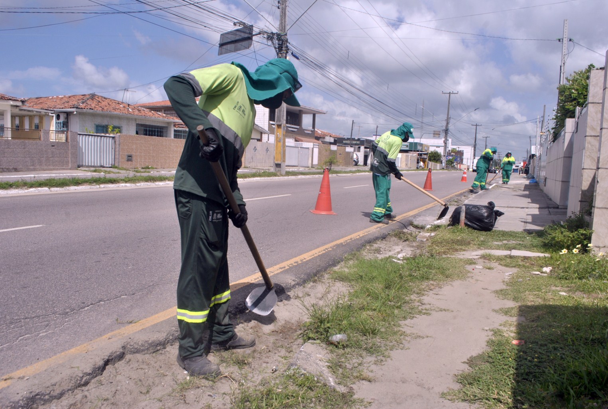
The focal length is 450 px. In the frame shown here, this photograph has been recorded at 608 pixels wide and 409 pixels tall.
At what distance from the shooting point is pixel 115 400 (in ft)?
7.98

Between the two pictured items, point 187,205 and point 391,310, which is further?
point 391,310

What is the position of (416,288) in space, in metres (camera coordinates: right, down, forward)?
(1.12, 0.83, 4.53)

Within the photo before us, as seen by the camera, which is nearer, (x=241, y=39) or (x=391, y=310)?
(x=391, y=310)

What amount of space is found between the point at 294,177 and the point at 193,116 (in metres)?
19.6

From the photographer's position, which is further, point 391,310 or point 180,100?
point 391,310

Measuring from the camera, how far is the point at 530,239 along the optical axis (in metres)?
6.88

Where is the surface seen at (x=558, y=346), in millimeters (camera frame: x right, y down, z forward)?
(1659, 923, 2959)

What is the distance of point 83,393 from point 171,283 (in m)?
1.92

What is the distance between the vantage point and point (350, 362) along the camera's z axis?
3004mm

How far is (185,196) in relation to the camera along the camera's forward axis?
2.66 metres

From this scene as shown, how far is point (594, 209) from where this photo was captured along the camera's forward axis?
525cm

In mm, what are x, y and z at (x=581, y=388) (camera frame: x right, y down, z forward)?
(1445, 954, 2365)

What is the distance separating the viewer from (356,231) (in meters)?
7.69

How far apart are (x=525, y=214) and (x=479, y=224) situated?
3080 millimetres

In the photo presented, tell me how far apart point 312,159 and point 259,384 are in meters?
34.9

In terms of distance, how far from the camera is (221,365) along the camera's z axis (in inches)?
114

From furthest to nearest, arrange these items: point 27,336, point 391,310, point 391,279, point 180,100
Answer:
point 391,279, point 391,310, point 27,336, point 180,100

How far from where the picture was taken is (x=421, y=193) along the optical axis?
15.4m

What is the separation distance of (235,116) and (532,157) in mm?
46320

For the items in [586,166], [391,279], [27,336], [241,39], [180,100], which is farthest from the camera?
[241,39]

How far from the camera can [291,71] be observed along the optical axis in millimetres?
3057

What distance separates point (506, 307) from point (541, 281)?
0.90 metres
